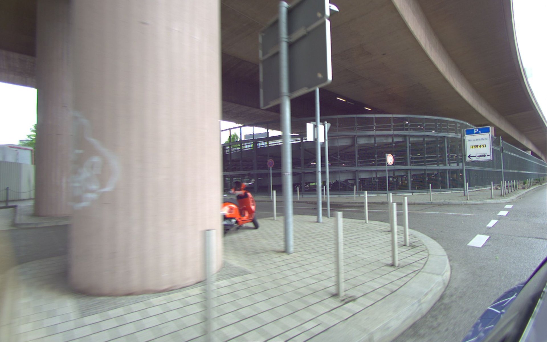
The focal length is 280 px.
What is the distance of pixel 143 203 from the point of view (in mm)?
3250

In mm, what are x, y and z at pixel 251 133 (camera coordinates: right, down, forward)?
(-1535, -2769, 24037)

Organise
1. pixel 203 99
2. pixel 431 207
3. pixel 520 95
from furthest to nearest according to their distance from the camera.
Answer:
pixel 520 95, pixel 431 207, pixel 203 99

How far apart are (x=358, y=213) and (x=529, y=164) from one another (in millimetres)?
65484

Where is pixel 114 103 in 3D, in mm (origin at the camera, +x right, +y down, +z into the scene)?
(-1782, -707, 3253)

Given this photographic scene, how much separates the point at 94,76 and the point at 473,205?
593 inches

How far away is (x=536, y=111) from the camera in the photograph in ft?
147

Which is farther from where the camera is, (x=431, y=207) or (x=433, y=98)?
(x=433, y=98)

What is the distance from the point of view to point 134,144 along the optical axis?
128 inches

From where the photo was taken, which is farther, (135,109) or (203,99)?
(203,99)

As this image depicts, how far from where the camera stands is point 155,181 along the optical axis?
3294 mm

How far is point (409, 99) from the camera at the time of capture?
91.3 ft

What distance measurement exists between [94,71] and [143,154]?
111cm

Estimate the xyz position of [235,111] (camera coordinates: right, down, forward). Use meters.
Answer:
(-3.78, -5.97, 31.44)

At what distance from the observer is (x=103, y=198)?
3.22m

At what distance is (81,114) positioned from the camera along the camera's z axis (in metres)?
3.39

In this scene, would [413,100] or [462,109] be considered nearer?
[413,100]

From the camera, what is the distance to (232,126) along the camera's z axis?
2540 cm

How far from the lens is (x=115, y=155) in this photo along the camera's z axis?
10.6 feet

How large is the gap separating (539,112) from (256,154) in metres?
50.4

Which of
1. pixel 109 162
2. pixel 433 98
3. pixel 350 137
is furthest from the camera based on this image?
pixel 433 98

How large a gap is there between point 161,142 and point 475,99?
118ft

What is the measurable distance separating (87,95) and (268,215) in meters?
7.97
